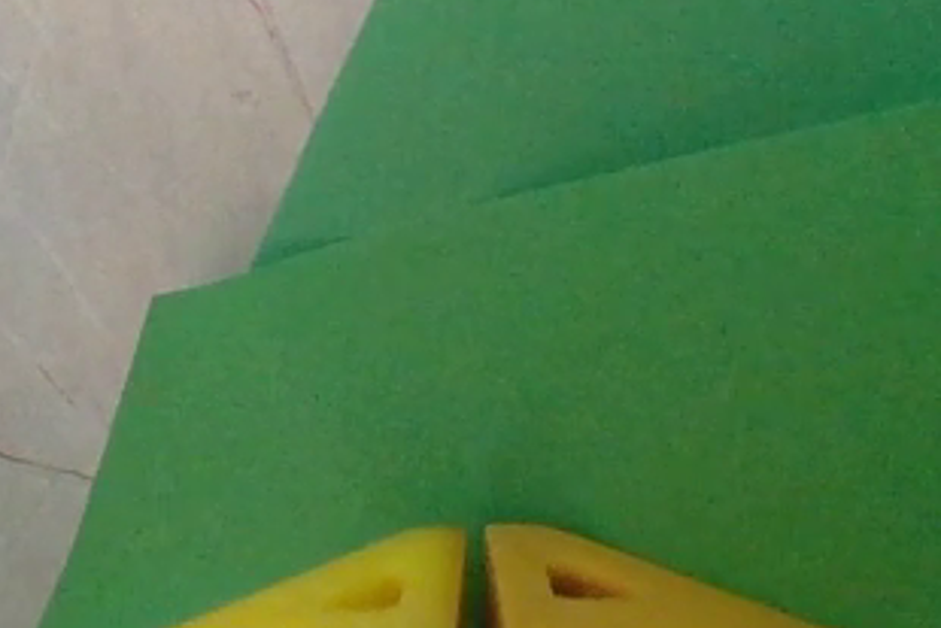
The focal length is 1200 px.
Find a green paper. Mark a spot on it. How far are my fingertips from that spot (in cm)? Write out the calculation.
Where the fingertips would meet: at (478, 593), depth ~ 9.3 cm
Green paper: at (936, 374), depth ~ 6.8 cm
Ahead = object depth - fingertip depth = 6.8 - 9.3 = -2.5 cm
Right of the fingertips ~ 2.6 cm
Down from the fingertips ~ -2.2 cm
Distance = sqrt(ahead**2 + right**2 + down**2) = sqrt((-2.5)**2 + 2.6**2 + (-2.2)**2) = 4.2 cm
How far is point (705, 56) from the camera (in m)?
0.076
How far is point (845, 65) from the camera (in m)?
0.072
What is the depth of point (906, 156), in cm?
6.8
